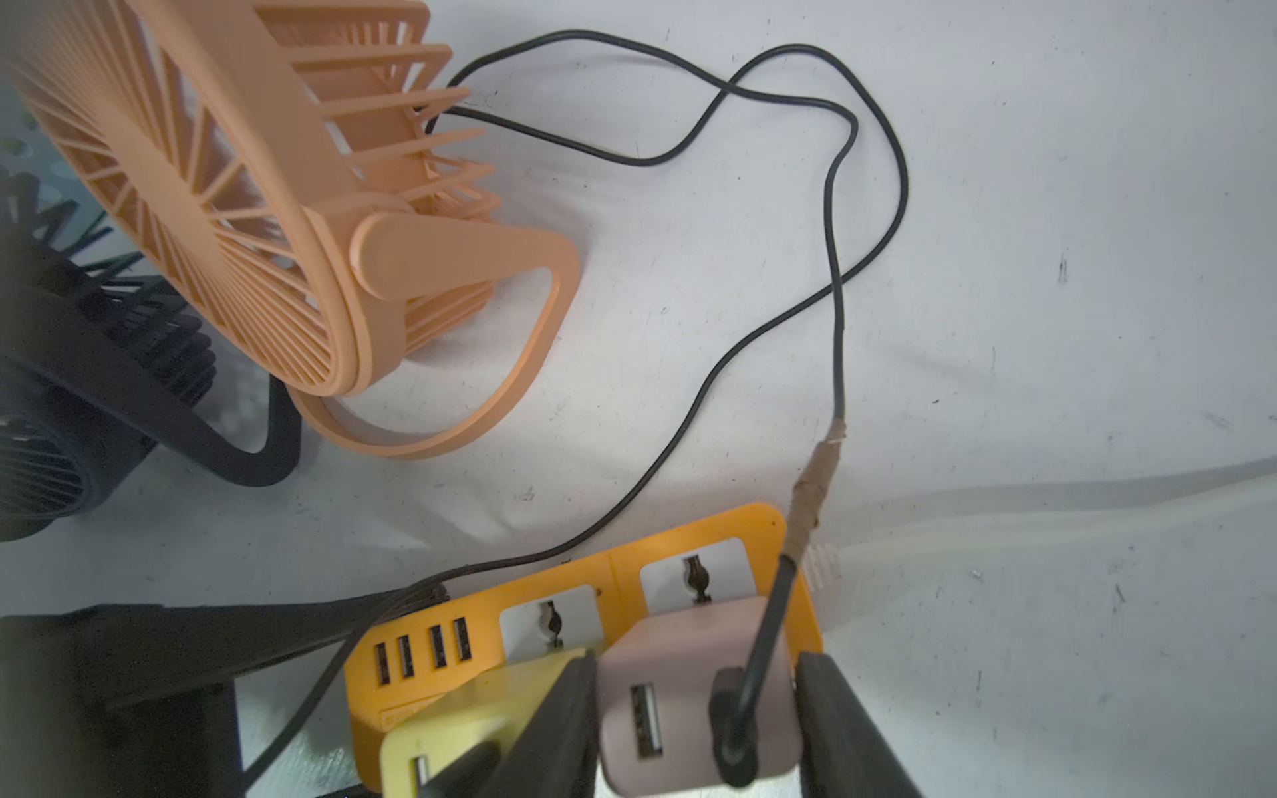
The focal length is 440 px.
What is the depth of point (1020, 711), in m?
0.153
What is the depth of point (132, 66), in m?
0.105
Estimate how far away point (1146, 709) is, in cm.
14.7
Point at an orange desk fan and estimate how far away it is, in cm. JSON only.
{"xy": [233, 118], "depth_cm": 9.4}
